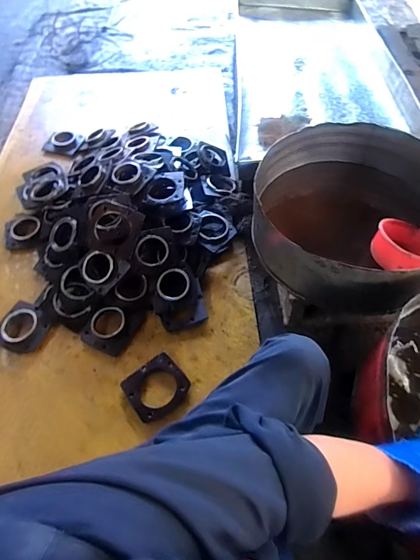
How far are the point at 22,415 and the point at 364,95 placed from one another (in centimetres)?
172.9

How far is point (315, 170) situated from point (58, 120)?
1.29 meters

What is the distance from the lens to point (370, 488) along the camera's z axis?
1.293 ft

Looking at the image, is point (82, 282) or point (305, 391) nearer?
point (305, 391)

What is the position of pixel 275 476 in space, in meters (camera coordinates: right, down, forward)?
(0.058, 0.169, 0.330)

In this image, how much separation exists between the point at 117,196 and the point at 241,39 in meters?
1.14

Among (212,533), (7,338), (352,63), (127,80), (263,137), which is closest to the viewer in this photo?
(212,533)

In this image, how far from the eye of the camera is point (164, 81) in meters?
1.80

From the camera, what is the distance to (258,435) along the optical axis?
35.0 cm

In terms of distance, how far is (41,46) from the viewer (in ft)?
6.59

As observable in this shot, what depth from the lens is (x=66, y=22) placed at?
6.878 ft

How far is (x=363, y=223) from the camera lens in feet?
3.87

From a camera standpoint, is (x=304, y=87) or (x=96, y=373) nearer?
(x=96, y=373)

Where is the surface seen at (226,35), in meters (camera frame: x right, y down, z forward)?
(0.095, -1.439, 1.986)

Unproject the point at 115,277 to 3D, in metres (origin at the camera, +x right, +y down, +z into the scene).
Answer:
(-0.292, -0.014, 1.159)

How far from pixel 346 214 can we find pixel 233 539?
111.9cm

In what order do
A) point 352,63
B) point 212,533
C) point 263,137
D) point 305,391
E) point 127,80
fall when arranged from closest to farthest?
point 212,533
point 305,391
point 263,137
point 352,63
point 127,80

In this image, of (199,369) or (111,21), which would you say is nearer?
(199,369)

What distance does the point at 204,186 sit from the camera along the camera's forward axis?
1.34 m

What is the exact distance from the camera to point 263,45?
1680 millimetres

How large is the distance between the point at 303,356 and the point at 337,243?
2.586ft

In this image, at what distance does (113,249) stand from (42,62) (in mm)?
1469

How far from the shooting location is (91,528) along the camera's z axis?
19.6 cm
